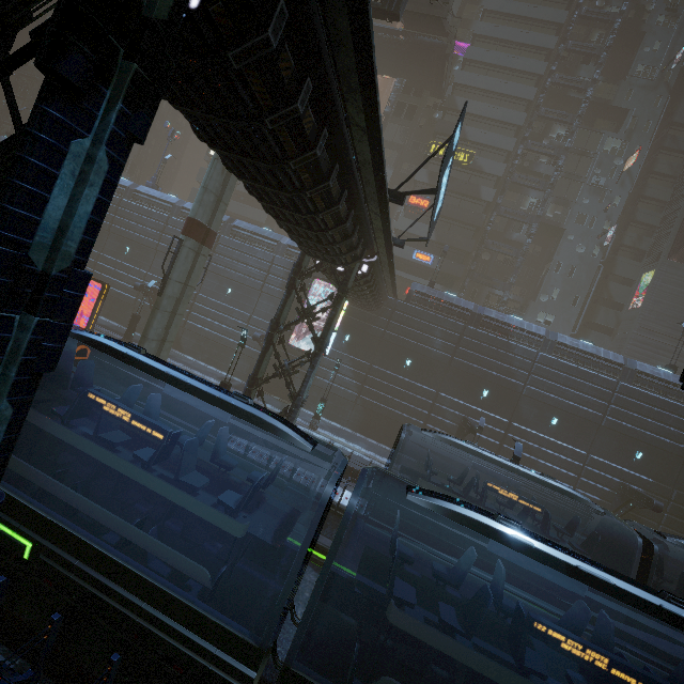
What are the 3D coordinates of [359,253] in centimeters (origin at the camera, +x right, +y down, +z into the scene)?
(77, -387, 1500)

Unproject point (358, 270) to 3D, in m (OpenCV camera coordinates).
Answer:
(0.89, -3.82, 18.39)

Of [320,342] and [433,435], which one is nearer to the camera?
[433,435]

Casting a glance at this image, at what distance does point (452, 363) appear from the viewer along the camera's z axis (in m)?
28.3

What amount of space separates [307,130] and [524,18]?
49894 millimetres

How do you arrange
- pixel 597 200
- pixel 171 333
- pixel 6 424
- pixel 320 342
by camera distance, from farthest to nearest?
pixel 597 200
pixel 171 333
pixel 320 342
pixel 6 424

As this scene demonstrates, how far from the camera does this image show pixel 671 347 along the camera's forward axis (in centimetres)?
3522

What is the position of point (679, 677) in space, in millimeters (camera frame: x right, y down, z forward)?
(6035, 5997, 6121)

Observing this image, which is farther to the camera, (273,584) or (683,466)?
(683,466)

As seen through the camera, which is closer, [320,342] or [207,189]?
[320,342]

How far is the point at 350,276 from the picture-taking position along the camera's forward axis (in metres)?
16.6

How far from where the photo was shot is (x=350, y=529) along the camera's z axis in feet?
47.7

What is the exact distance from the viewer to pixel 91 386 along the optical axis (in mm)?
8781

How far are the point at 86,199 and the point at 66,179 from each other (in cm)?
27

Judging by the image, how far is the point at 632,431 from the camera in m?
25.7

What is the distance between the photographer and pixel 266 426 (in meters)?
6.71

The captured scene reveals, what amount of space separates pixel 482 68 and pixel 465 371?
36.0m

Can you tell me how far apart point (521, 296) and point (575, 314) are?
6.94 meters

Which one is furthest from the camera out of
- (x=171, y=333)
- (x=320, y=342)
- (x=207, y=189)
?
(x=171, y=333)

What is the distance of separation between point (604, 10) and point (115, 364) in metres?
60.2

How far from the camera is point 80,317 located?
3070 cm

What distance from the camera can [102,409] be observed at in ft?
21.0

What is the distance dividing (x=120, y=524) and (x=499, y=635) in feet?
23.8
